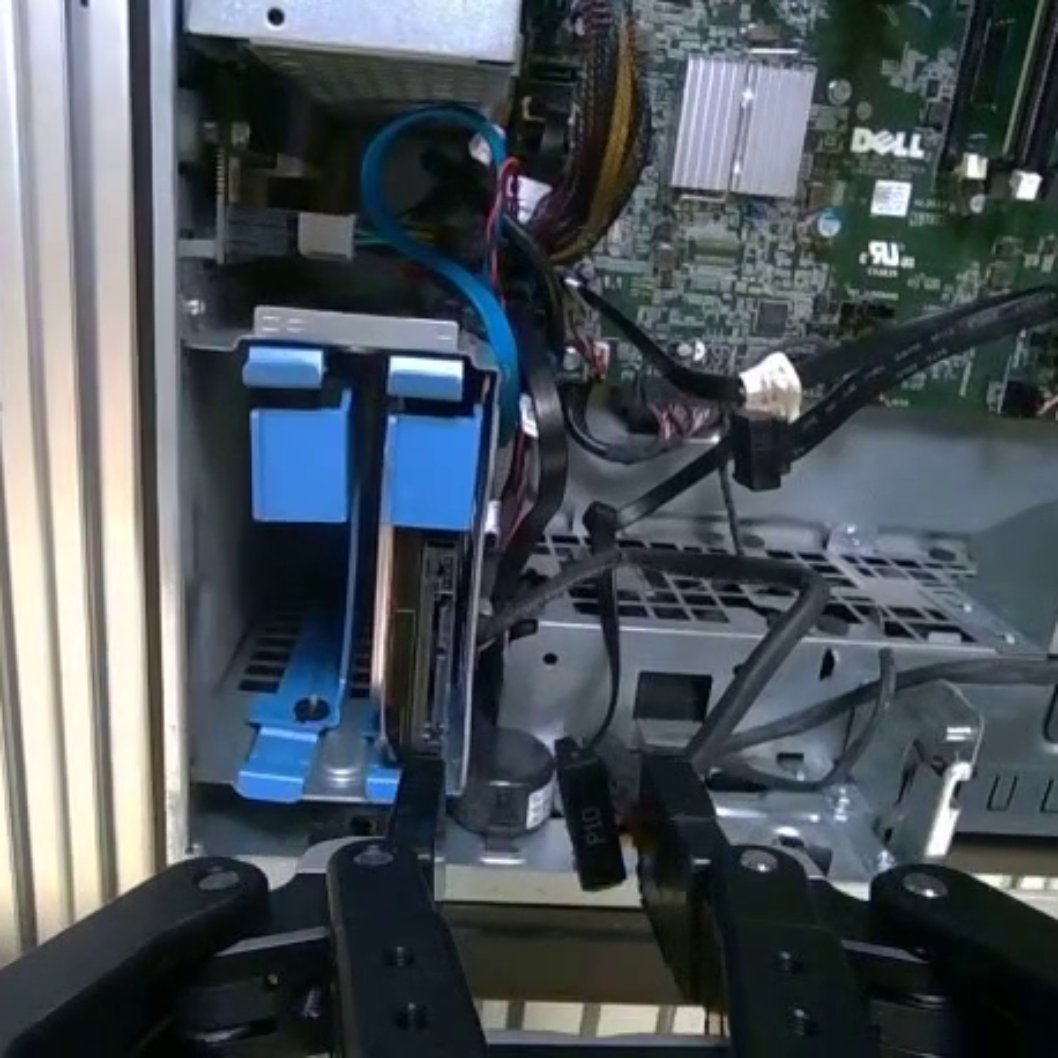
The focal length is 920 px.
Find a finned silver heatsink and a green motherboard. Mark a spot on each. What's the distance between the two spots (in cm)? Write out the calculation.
Finned silver heatsink: pixel (744, 109), depth ≈ 30.5 cm
Green motherboard: pixel (883, 239), depth ≈ 32.5 cm
Difference in the image plane ≈ 6.7 cm
Depth difference = 32.5 - 30.5 = 2.0 cm
Total distance = √(difference in the image plane² + depth difference²) = √(6.7² + 2.0²) = 7.0 cm
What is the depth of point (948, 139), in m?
0.31
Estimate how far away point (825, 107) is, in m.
0.31
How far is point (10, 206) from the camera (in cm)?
32.9
